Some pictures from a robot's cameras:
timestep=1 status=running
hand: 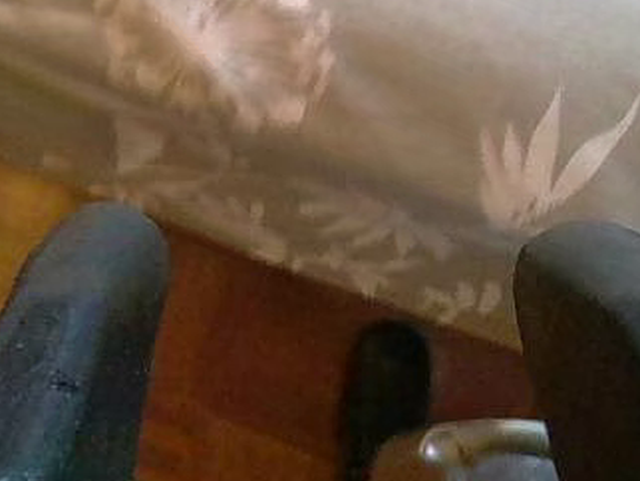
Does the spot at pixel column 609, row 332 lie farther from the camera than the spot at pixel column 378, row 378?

no

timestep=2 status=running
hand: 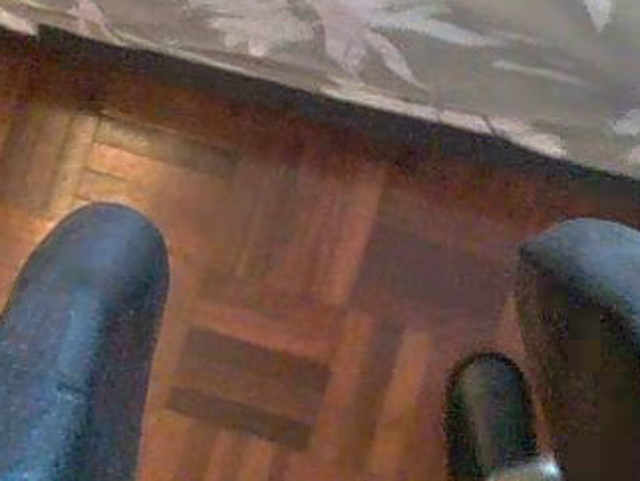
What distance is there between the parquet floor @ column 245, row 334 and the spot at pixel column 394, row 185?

It comes to 18.0 cm.

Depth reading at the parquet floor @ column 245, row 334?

68.4 cm.

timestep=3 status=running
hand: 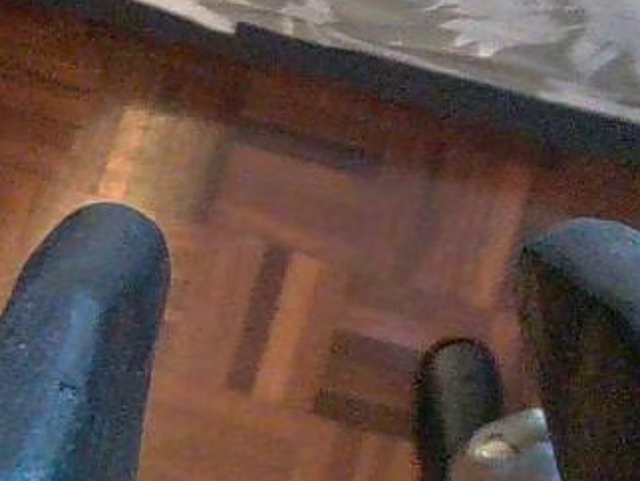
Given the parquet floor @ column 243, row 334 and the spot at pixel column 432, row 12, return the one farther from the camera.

The parquet floor @ column 243, row 334.

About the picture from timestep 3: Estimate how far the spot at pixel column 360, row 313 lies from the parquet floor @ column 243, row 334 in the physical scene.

Straight line: 10.3 cm.

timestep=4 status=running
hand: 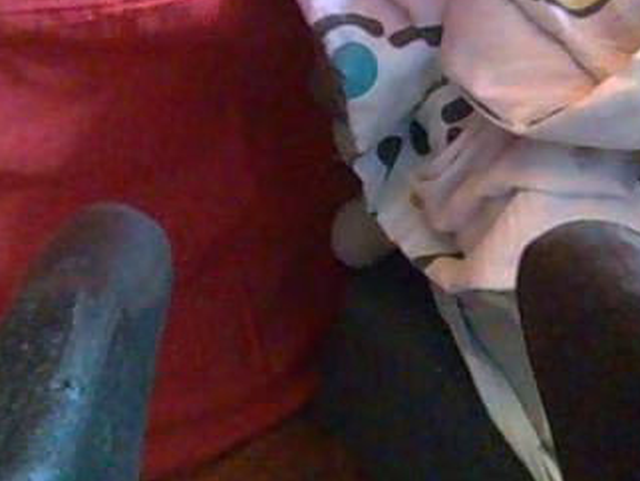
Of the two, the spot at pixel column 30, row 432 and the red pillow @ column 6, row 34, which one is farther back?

That's the red pillow @ column 6, row 34.

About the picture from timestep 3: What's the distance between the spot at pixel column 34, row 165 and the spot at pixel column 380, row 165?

~30.0 cm

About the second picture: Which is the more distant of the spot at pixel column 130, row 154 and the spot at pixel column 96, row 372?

I'd go with the spot at pixel column 130, row 154.

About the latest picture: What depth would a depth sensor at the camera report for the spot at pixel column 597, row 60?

The spot at pixel column 597, row 60 sits about 32.0 cm away.

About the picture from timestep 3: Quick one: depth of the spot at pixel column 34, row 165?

It's about 67.7 cm away.

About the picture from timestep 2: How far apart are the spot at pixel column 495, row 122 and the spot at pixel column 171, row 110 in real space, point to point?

31.8 cm

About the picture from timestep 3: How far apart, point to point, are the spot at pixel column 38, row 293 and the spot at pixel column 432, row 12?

Best guess: 39.0 cm.

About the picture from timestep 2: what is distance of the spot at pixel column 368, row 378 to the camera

It's 68.2 cm away.

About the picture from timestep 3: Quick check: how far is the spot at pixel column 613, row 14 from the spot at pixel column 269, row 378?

Roughly 42.0 cm.

